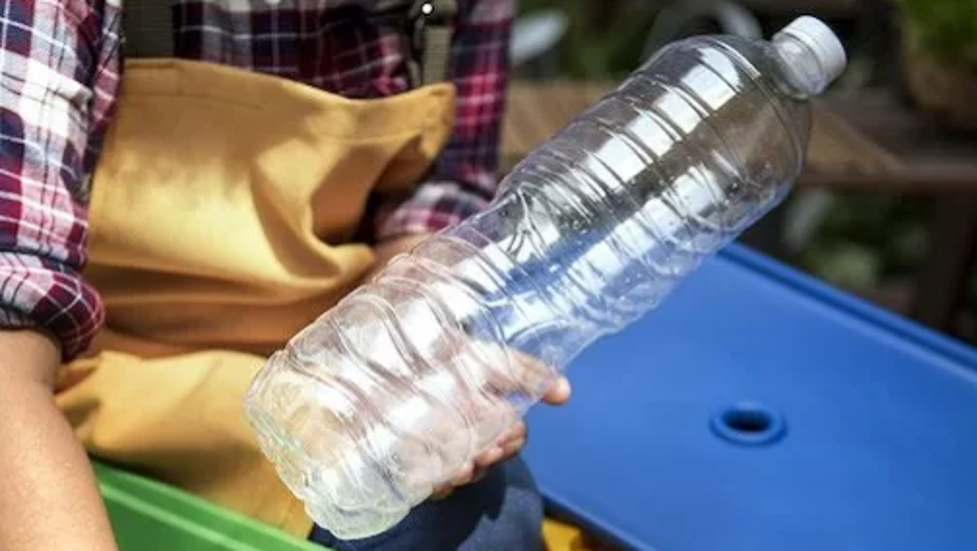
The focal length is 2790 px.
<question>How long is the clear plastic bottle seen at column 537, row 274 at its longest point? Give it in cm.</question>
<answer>roughly 34 centimetres</answer>
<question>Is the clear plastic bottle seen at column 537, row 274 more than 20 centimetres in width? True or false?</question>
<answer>false</answer>
